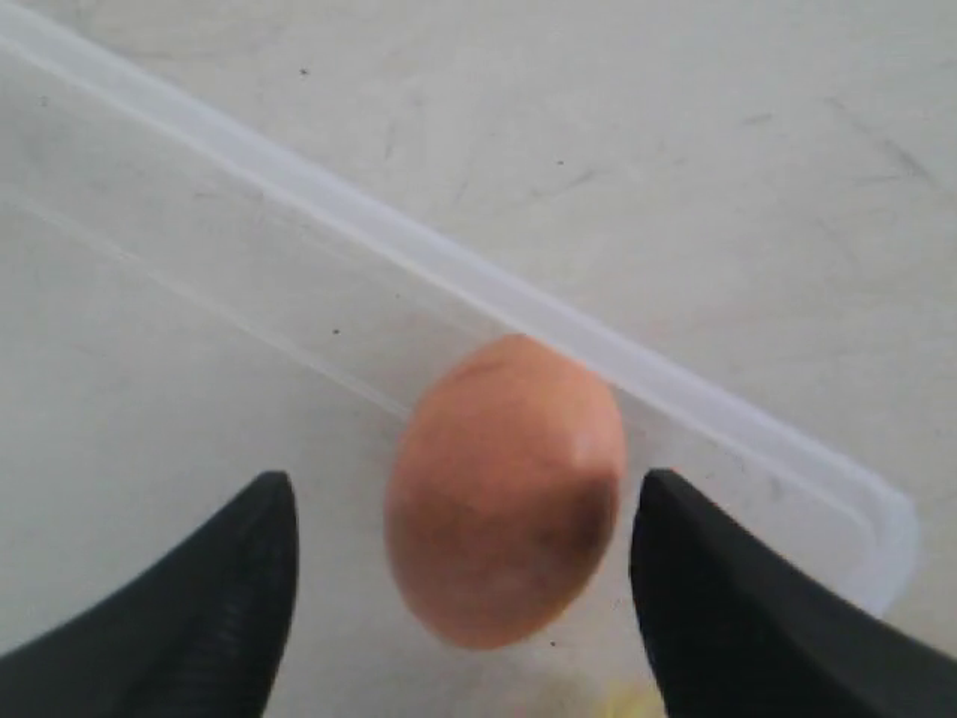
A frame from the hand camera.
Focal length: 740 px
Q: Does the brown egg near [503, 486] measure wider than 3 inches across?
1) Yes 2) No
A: 2)
